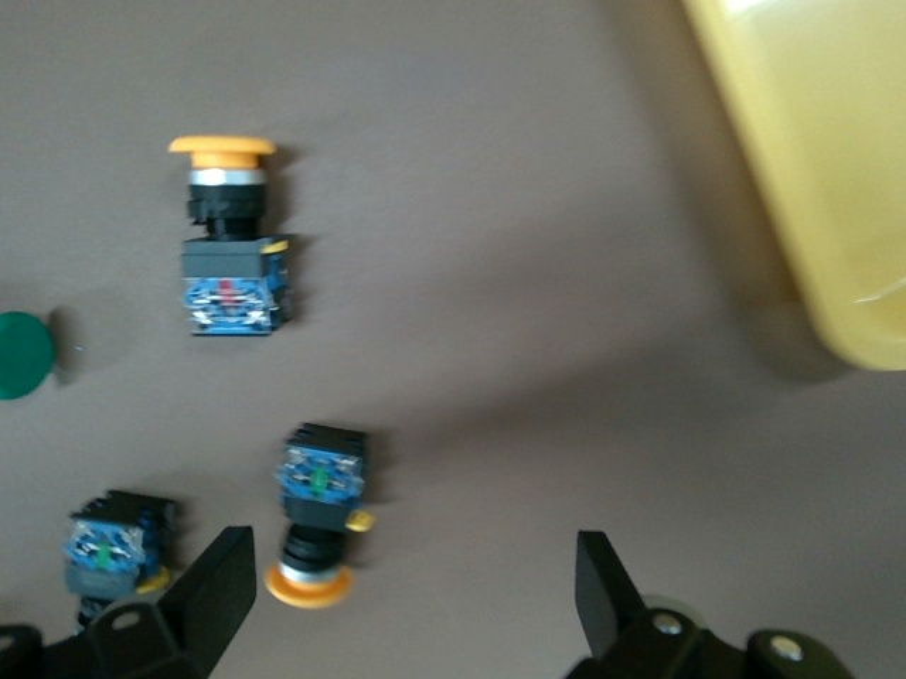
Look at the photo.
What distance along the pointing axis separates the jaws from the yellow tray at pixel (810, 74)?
0.083 m
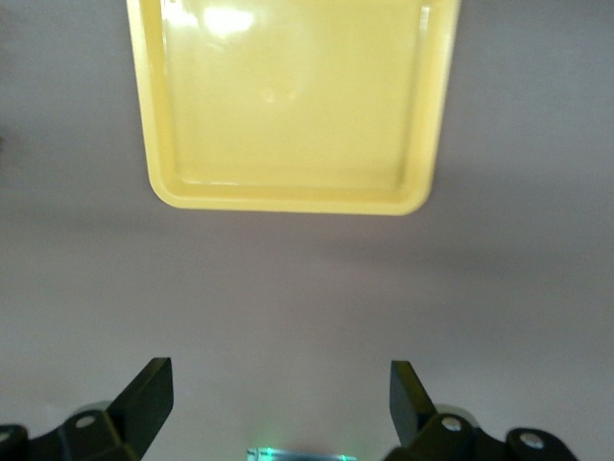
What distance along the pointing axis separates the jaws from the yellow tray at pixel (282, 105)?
0.296 m
